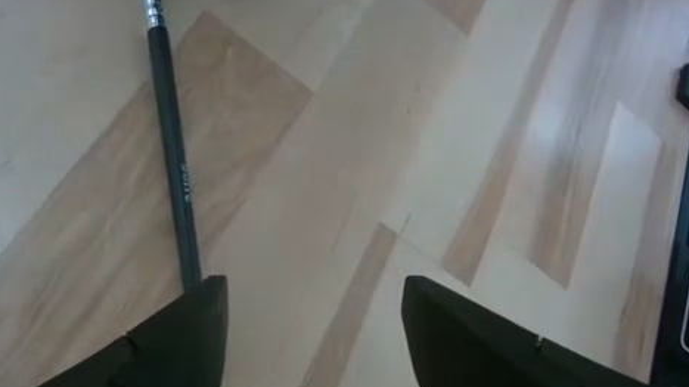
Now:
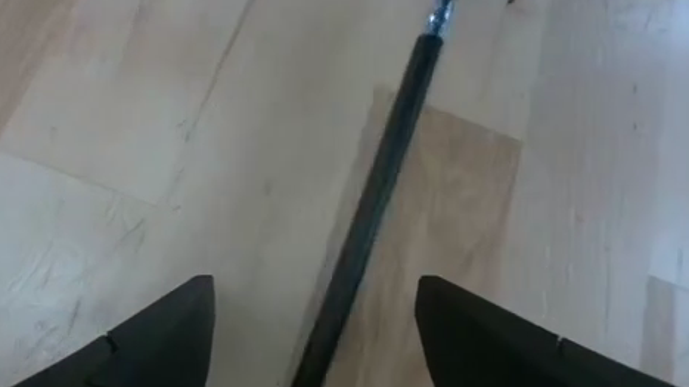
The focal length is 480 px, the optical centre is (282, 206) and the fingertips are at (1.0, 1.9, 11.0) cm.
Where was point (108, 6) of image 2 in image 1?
out of view
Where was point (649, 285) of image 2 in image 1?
[377, 229]
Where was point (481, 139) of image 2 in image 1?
[280, 79]
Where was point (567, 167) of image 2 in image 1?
[342, 123]
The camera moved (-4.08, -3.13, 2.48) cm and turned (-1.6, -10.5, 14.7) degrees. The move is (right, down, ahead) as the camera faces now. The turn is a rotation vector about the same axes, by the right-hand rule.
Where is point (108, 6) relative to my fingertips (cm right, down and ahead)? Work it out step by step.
Match in image 1: out of view, so can't triangulate
Depth ≈ 13.5 cm
Right of the camera = (x − centre x) × depth / focal length = (108 − 282) × 13.5 / 480 = -4.9 cm
Down from the camera = (y − centre y) × depth / focal length = (6 − 206) × 13.5 / 480 = -5.6 cm
From the fingertips = (right, down, depth) − fingertips = (-4.9, -5.6, 13.5) − (1.0, 1.9, 11.0) = (-5.9, -7.5, 2.5) cm
Between the fingers? no
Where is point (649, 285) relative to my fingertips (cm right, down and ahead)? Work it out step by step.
Match in image 1: (377, 229)
Lens distortion: small
With the camera's turn undone = (377, 229) rotated by (1.6, 10.5, -14.7) degrees = (473, 179)
Parallax in x = 473 − 649 = -176 px
Pixels from centre = 473 − 282 = 191 px
Depth = (focal length × move right − pixels from centre × move ahead) / parallax = (480 × (-4.08) − 191 × 2.48) / (-176) = (-1958.4 − 473.68) / (-176) = -2432.08 / (-176) = 13.8 cm
Right of the camera ≈ 10.7 cm
Down from the camera ≈ 2.3 cm
From the fingertips = (right, down, depth) − fingertips = (10.7, 2.3, 13.8) − (1.0, 1.9, 11.0) = (9.7, 0.4, 2.8) cm
Between the fingers? no
